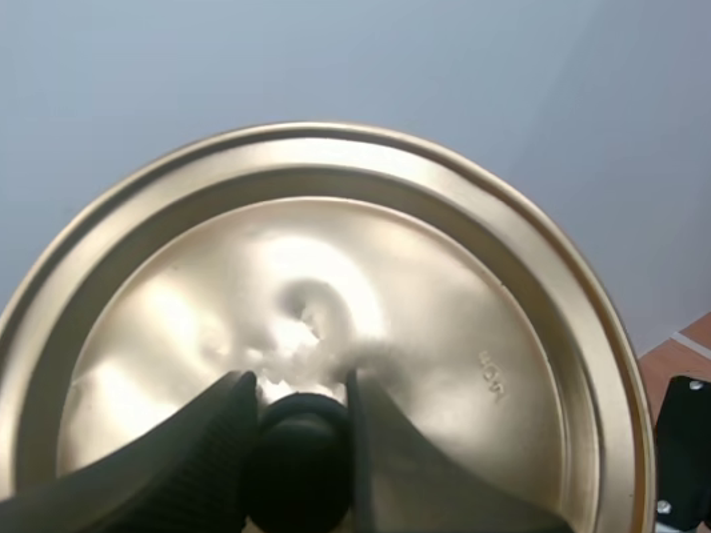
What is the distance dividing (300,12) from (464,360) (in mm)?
321

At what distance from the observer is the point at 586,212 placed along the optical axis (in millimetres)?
531

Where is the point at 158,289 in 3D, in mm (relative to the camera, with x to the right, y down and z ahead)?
(-54, 6, 142)

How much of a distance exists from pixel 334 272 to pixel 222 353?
3.7cm

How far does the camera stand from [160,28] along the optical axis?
0.344 meters

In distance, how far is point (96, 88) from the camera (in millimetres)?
344

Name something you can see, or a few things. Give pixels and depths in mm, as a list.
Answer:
- lid [455, 320]: 138 mm

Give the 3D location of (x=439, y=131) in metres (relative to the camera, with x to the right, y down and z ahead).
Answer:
(0.072, -0.116, 0.443)

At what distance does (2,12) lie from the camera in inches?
12.27

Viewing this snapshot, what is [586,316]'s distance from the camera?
0.130m

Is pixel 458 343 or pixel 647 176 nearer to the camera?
pixel 458 343

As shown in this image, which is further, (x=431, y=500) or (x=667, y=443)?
(x=667, y=443)

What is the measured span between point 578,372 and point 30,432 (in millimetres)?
142

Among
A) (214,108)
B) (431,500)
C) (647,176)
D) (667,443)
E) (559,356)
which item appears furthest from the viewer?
(647,176)

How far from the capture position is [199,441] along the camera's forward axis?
0.085 meters

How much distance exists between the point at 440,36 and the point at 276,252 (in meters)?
0.341

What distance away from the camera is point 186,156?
0.452 feet

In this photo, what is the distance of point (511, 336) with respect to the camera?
0.138 metres
